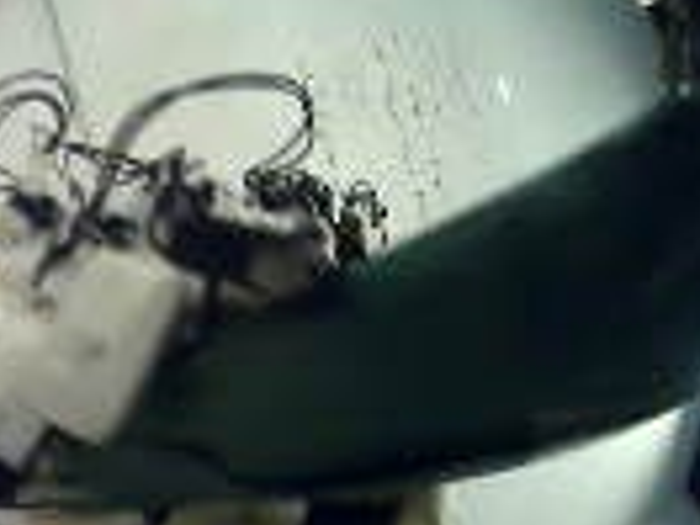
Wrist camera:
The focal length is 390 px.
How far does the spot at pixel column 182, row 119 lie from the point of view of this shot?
~1013 millimetres

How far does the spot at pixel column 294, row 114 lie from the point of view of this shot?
~1088 millimetres

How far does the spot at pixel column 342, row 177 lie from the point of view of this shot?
~1120 millimetres

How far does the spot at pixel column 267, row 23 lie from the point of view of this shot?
~1070 millimetres

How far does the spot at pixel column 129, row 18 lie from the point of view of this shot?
~973 millimetres

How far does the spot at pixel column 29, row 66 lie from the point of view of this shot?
~887 millimetres

